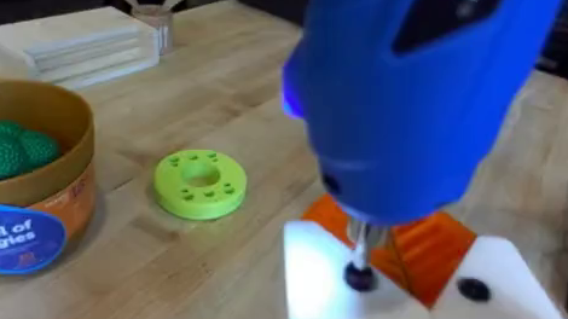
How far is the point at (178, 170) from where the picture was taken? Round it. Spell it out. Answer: forty-two centimetres
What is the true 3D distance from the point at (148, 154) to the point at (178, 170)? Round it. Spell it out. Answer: seven centimetres
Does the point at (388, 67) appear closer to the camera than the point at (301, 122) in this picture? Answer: yes
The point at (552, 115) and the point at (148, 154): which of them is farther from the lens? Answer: the point at (552, 115)
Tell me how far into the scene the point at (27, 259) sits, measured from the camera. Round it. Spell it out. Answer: thirty centimetres
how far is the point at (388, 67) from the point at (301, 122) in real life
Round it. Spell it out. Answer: fifty centimetres
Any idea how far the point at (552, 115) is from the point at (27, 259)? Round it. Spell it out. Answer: seventy-two centimetres
